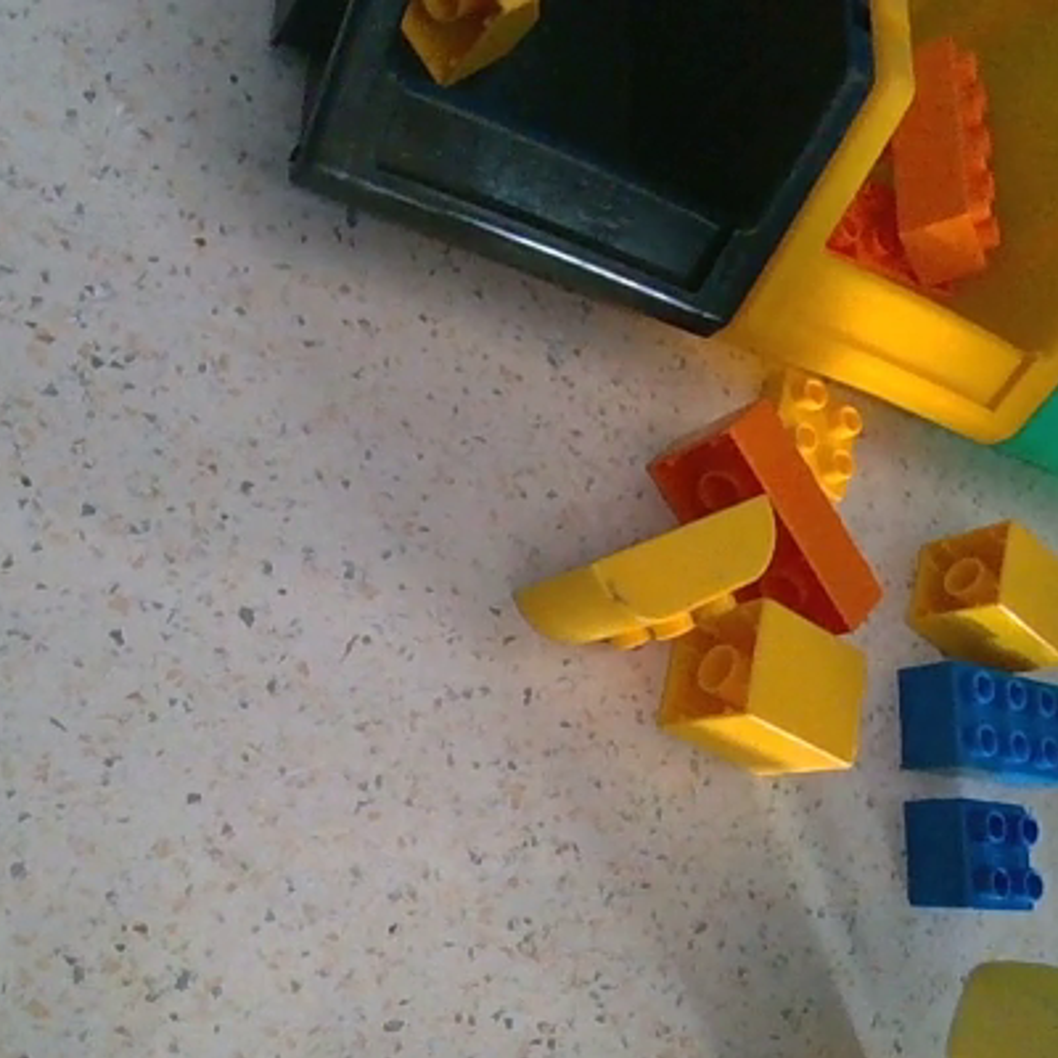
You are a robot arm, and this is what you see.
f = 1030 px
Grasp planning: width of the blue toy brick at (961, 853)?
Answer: 3.6 cm
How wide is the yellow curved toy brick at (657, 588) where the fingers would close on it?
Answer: 2.4 cm
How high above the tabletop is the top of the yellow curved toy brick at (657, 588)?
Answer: 3.2 cm
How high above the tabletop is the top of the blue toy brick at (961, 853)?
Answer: 2.4 cm
